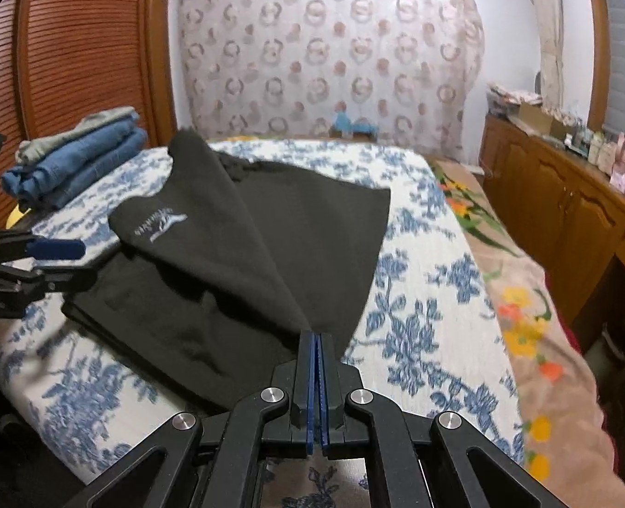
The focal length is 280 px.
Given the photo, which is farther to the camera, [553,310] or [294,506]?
[553,310]

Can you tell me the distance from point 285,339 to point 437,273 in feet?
0.397

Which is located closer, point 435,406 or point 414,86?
point 435,406

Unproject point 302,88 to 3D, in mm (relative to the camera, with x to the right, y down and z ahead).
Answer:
(-71, -1215, 1843)

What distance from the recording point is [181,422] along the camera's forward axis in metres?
0.061

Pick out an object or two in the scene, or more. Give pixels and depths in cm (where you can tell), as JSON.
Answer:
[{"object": "wooden sideboard", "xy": [565, 209]}, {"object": "flowered quilt", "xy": [533, 319], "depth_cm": 44.8}, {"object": "pants", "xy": [247, 255], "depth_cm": 17.3}]

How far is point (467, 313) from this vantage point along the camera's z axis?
0.531ft

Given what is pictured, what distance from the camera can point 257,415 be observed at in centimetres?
6.6

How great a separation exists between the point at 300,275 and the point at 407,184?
0.199 meters

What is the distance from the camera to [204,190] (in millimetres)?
232

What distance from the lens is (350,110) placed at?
1.892m

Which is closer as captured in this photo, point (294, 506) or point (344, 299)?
point (294, 506)

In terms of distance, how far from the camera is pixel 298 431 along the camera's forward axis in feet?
0.213

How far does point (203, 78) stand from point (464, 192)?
206.6cm

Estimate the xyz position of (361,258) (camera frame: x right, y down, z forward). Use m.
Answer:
(0.035, 0.003, 0.199)

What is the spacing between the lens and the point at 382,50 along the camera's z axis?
5.156 feet

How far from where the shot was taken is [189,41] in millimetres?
1639

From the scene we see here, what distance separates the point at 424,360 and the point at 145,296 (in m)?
0.167
